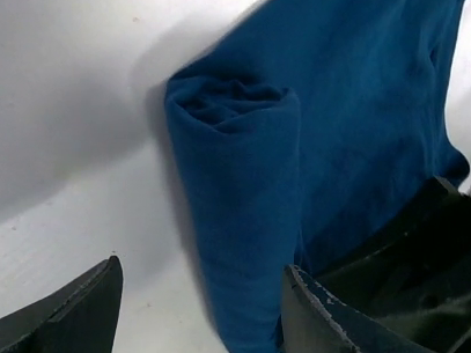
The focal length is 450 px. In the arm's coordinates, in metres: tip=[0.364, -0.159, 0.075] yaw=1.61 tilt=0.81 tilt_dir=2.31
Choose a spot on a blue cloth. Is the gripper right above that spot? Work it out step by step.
Blue cloth: pixel (308, 130)
Going straight down, the gripper lands at: (112, 214)
Gap right in the picture ≈ 0.113 m
Gap up in the picture ≈ 0.024 m
Picture right, in the arm's axes = (cos(yaw), sin(yaw)) = (cos(1.61), sin(1.61)) = (-0.039, 0.999)
Picture up, in the arm's axes = (-sin(yaw), cos(yaw)) = (-0.999, -0.039)
Move = gap right * picture right + gap up * picture up = 0.113 * (-0.039, 0.999) + 0.024 * (-0.999, -0.039) = (-0.028, 0.112) m
New position = tip + move = (0.364, -0.159) + (-0.028, 0.112) = (0.336, -0.047) m
Distance to move = sqrt((-0.028)^2 + 0.112^2) = 0.115 m
Lined up (within 0.02 m)? 0.115 >= 0.02, so no
